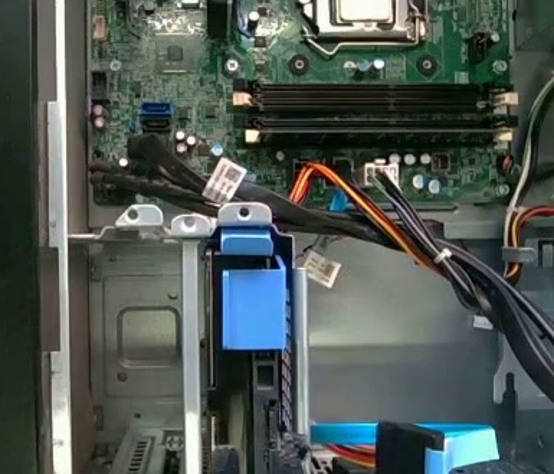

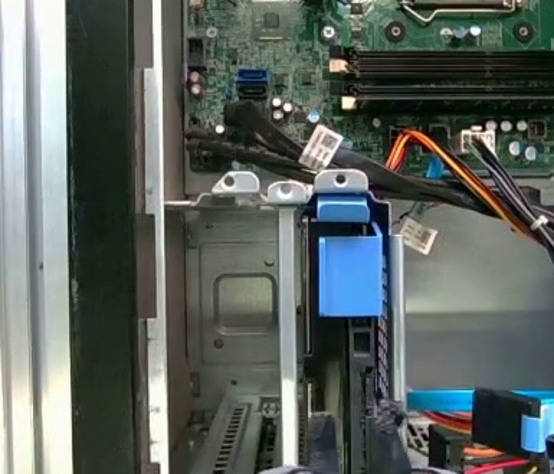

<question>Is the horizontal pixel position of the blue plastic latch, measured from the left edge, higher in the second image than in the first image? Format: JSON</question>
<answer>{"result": "yes"}</answer>
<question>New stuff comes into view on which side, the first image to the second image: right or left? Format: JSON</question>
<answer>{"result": "left"}</answer>
